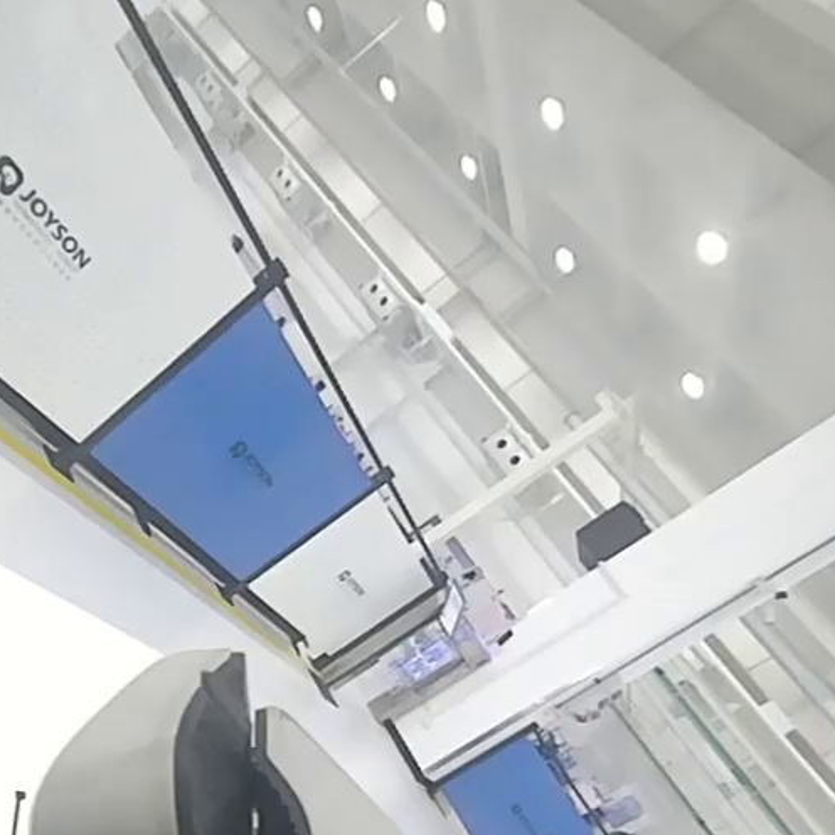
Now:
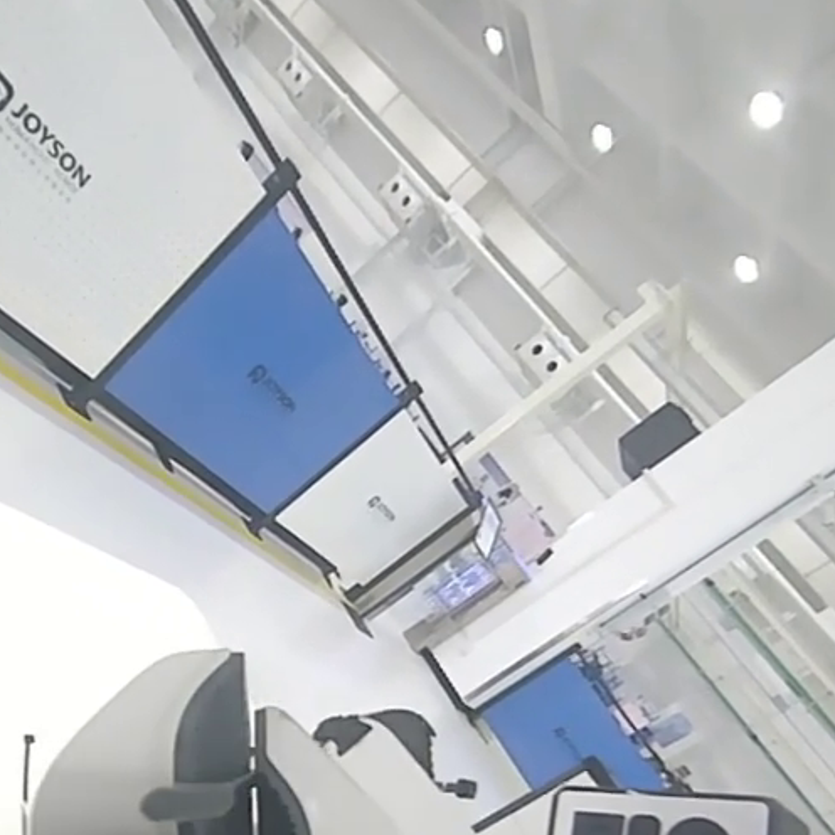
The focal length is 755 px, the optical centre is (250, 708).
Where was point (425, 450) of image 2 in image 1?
[394, 530]
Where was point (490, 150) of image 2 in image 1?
[463, 263]
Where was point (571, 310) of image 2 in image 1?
[534, 411]
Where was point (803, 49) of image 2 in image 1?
[744, 199]
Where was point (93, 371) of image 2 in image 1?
[79, 436]
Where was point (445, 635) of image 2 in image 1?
[407, 708]
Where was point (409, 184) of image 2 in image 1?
[388, 286]
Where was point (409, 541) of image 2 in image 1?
[377, 615]
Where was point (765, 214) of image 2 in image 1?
[710, 338]
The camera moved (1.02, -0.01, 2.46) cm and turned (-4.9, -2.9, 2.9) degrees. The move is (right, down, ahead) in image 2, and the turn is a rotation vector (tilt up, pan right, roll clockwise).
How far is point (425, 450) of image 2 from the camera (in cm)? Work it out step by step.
In image 1: (394, 530)
Lens distortion: small
Corrected for the turn = (394, 530) rotated by (4.9, 2.9, -2.9) degrees = (427, 450)
Shift in x = 427 - 425 = 2 px, too small to triangulate
Depth ≈ 341.5 cm
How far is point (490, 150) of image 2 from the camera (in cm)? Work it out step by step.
In image 1: (463, 263)
Lens distortion: small
Corrected for the turn = (463, 263) rotated by (4.9, 2.9, -2.9) degrees = (492, 151)
Shift in x = 492 - 490 = 2 px, too small to triangulate
Depth ≈ 532.8 cm
